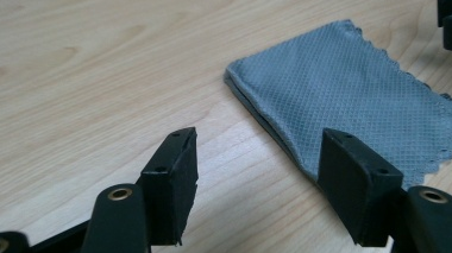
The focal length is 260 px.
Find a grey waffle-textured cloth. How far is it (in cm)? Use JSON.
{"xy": [322, 82], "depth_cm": 18.1}
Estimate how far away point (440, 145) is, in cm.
16.2
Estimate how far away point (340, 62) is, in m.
0.194
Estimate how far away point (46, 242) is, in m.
0.061
